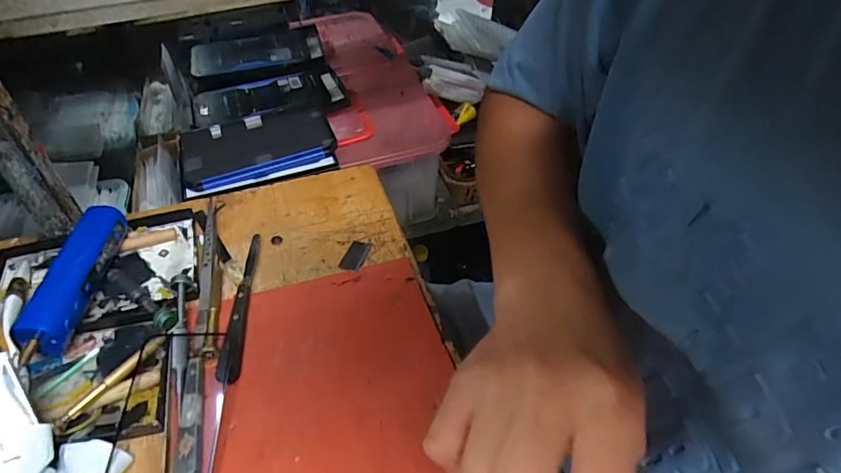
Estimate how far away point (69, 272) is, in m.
0.401
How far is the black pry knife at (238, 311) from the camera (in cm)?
42.3
